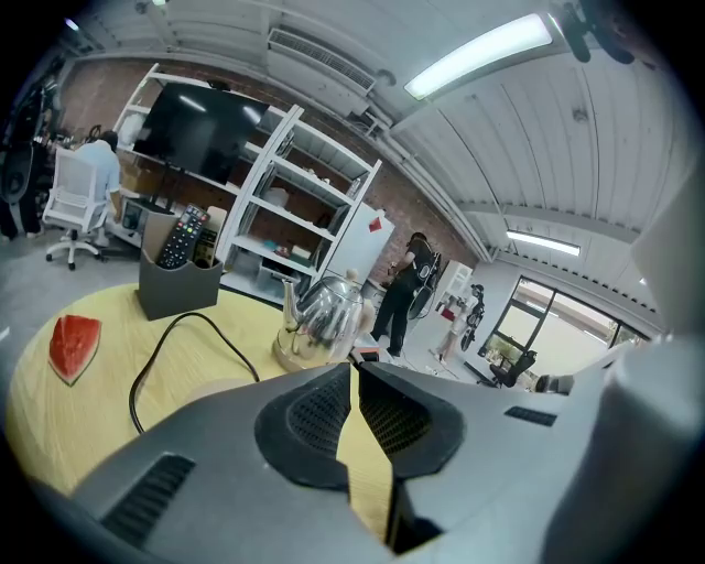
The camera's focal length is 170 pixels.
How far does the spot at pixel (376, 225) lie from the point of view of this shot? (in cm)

roughly 185.0 cm

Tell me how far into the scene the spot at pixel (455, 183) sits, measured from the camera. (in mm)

roughly 2369 mm

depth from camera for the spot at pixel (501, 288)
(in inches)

roughly 130.8 in

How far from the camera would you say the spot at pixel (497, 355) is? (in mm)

roughly 2990 mm

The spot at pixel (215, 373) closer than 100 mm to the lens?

no

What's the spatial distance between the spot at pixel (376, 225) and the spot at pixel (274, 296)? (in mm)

roughly 1363 mm

